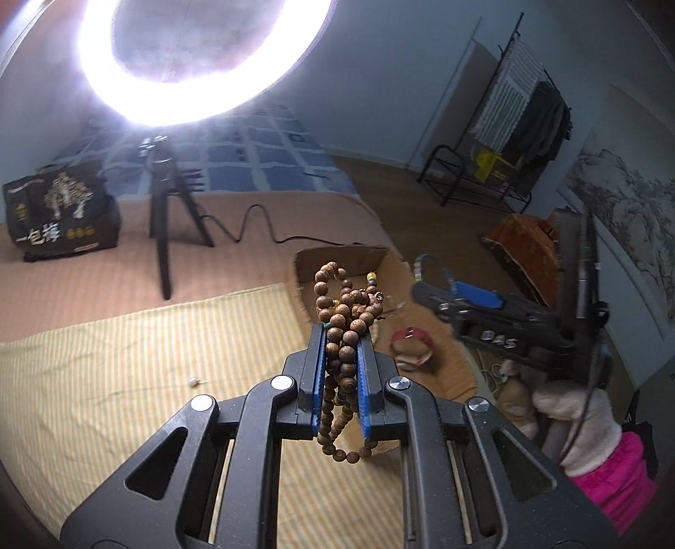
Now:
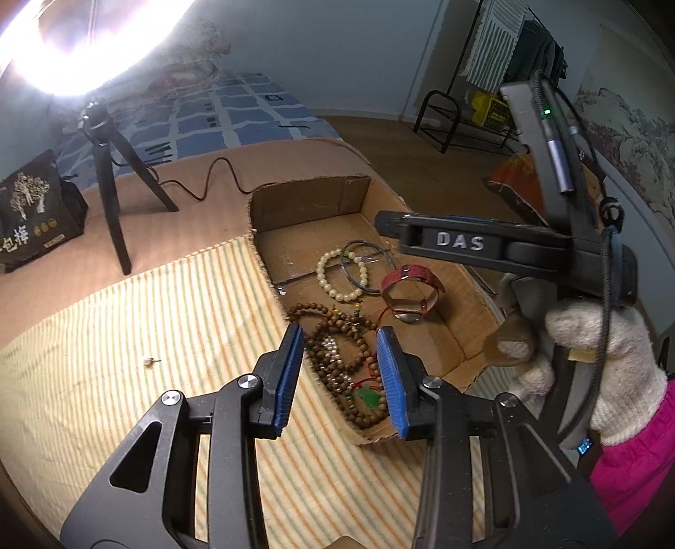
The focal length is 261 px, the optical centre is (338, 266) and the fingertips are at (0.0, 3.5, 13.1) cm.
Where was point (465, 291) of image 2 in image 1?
[451, 350]
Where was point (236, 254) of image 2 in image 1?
[272, 299]
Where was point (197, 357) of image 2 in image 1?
[241, 383]
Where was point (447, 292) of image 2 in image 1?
[438, 350]
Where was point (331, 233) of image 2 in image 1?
[350, 290]
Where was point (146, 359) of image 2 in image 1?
[192, 380]
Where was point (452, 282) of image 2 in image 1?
[442, 342]
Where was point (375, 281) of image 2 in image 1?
[384, 335]
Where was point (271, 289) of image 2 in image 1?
[302, 334]
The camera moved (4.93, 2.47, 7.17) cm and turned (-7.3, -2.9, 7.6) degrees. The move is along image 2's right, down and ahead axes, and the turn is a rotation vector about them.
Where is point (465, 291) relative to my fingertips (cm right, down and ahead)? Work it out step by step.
Match in image 1: (451, 350)
Lens distortion: too large to triangulate
Depth ≈ 24.8 cm
Right of the camera ≈ 13.2 cm
Down from the camera ≈ 2.6 cm
Offset = (right, down, depth) − fingertips = (13.2, 2.6, 24.8) − (0.0, 3.5, 13.1) = (13.2, -0.9, 11.7) cm
Would closing now pinch that exact spot? no
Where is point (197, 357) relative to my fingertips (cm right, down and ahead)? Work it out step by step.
Match in image 1: (241, 383)
Lens distortion: too large to triangulate
Depth ≈ 20.3 cm
Right of the camera ≈ -12.8 cm
Down from the camera ≈ 8.3 cm
Offset = (right, down, depth) − fingertips = (-12.8, 8.3, 20.3) − (0.0, 3.5, 13.1) = (-12.8, 4.8, 7.2) cm
Would closing now pinch that exact spot? no
